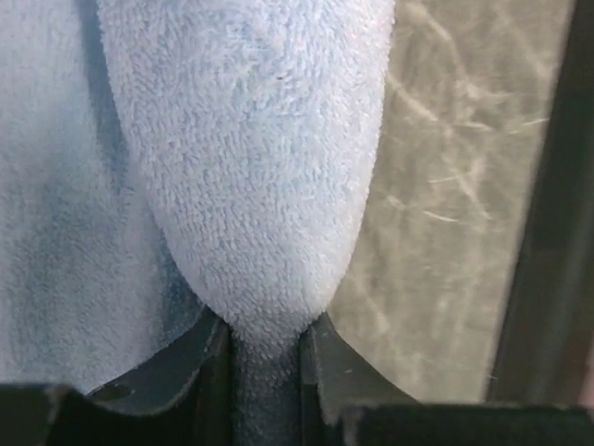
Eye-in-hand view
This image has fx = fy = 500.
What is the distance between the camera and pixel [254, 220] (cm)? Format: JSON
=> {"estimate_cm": 11.2}
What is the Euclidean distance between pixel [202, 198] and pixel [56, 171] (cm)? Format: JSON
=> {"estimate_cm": 4.0}
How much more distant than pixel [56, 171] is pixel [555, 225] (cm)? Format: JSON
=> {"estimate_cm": 14.8}
